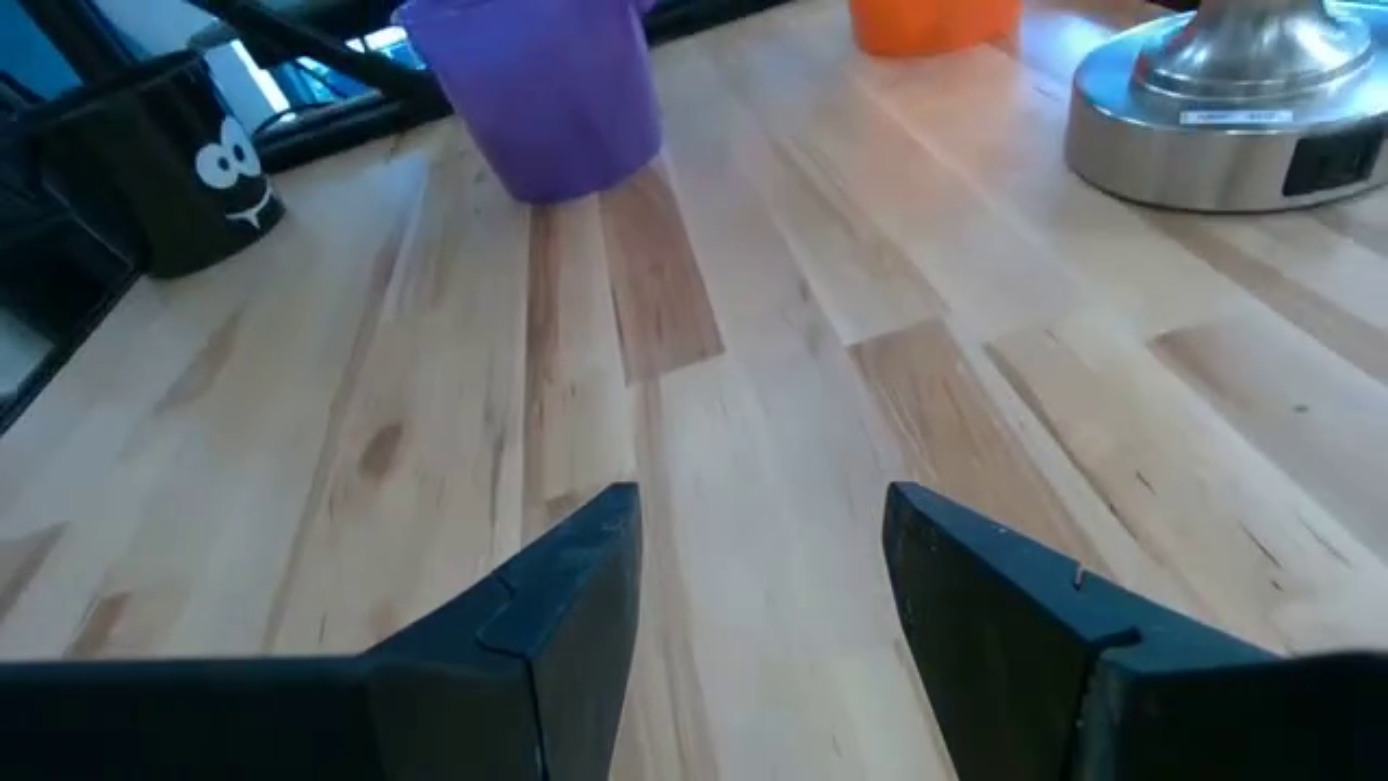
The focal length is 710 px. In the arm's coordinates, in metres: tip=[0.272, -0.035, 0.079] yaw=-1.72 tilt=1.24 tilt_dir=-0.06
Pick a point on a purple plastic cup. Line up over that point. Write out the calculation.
Purple plastic cup: at (536, 61)
Spot straight below the gripper: (851, 763)
Offset right in the image ≈ -0.107 m
Offset up in the image ≈ 0.328 m
Image right, in the arm's axes = (cos(yaw), sin(yaw)) = (cos(-1.72), sin(-1.72)) = (-0.149, -0.989)
Image up, in the arm's axes = (-sin(yaw), cos(yaw)) = (0.989, -0.149)
Move = offset right × image right + offset up × image up = -0.107 × (-0.149, -0.989) + 0.328 × (0.989, -0.149) = (0.340, 0.057) m
Goal = tip + move = (0.272, -0.035) + (0.340, 0.057) = (0.612, 0.022) m
Distance to move = √(0.340² + 0.057²) = 0.345 m
Already lined up (within 0.02 m)? 0.345 ≥ 0.02, so no
